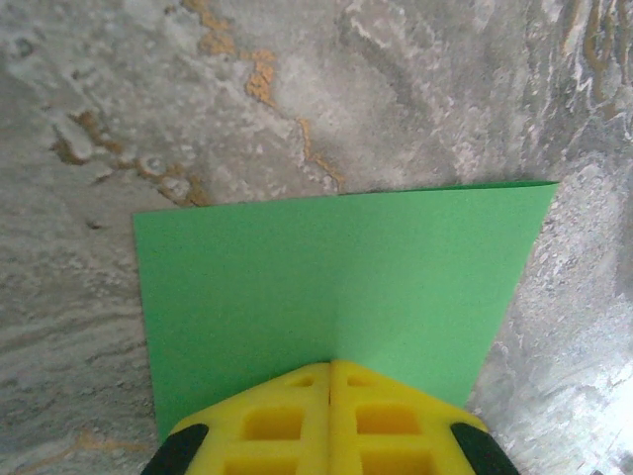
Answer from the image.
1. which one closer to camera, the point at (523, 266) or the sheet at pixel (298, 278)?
the sheet at pixel (298, 278)
